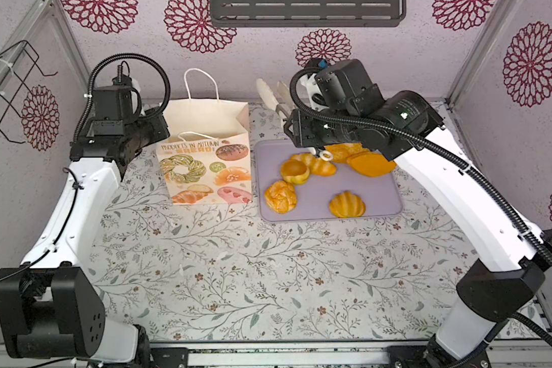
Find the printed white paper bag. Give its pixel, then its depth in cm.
(204, 158), 86.5 cm
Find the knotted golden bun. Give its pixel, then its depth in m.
(281, 196), 0.967 m
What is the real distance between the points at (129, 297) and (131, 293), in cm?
1.0
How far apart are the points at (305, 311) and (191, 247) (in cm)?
30.6
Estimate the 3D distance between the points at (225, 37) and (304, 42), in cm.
23.4
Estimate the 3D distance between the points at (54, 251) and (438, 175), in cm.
46.6
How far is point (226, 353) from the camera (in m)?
0.786
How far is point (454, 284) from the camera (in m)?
0.867
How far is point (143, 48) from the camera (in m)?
1.121
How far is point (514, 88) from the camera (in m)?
1.005
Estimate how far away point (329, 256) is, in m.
0.909
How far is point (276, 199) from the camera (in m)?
0.959
